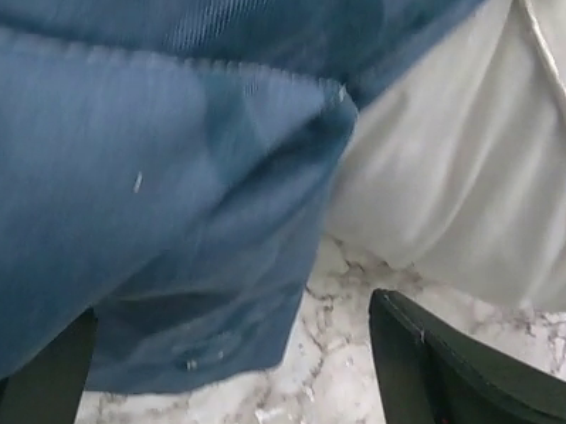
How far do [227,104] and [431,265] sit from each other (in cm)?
15.6

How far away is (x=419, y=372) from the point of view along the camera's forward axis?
0.107 metres

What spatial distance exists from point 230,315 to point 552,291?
0.408ft

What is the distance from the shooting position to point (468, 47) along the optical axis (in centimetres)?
14.0

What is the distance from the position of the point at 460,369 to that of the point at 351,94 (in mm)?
49

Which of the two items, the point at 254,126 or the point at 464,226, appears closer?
the point at 254,126

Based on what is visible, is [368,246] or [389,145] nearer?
[389,145]

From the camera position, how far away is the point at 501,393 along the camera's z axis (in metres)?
0.080

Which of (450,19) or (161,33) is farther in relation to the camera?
(450,19)

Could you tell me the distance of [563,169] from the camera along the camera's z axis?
163mm

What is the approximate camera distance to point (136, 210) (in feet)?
0.244

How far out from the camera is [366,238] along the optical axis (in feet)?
0.683

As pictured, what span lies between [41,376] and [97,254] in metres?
0.050

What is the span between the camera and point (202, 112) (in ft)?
0.251

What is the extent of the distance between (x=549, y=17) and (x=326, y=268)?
224mm

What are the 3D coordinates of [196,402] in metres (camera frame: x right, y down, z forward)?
(-0.044, 0.096, 0.275)

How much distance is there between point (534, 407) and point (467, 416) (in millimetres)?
13

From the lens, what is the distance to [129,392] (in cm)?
21.7

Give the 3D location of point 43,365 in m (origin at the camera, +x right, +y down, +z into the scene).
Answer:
(-0.048, 0.031, 0.108)

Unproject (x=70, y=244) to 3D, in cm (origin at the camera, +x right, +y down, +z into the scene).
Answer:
(-2.7, 0.4, 7.0)

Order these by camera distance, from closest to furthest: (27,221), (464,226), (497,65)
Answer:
(27,221), (497,65), (464,226)

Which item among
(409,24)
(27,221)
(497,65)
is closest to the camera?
(27,221)

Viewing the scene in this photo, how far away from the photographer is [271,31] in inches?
3.02
